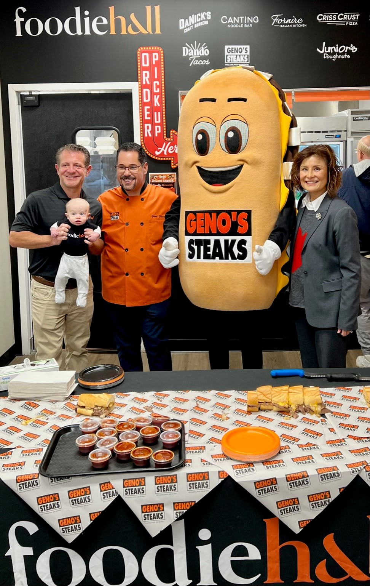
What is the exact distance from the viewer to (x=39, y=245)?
2.68 meters

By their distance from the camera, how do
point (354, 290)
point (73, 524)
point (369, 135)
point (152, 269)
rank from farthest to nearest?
point (369, 135) > point (152, 269) > point (354, 290) > point (73, 524)

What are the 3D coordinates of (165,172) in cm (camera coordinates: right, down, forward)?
(-17, -104, 422)

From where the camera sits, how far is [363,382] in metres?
1.71

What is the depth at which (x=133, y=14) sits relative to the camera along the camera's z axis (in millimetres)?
3998

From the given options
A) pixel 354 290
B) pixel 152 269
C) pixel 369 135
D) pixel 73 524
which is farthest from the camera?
pixel 369 135

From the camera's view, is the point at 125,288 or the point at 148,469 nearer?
the point at 148,469

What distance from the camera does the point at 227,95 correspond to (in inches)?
89.5

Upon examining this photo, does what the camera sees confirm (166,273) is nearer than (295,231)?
No

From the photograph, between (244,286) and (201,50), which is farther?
(201,50)

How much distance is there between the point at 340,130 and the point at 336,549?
3613mm

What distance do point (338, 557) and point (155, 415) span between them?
2.06 feet

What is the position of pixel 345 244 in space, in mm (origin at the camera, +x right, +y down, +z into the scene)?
(710, -214, 2145)

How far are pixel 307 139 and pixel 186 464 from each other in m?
3.44

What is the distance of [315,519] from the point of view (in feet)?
4.01

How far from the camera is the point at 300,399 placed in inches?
59.7

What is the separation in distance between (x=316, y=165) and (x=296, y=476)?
1.45m

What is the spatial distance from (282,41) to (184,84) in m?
0.88

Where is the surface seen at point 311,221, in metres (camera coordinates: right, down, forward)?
(0.59, -0.33, 2.26)

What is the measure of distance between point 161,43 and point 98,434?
363 centimetres

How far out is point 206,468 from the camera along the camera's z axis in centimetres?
122

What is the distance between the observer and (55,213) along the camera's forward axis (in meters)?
2.73

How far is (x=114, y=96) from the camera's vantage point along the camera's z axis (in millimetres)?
4191
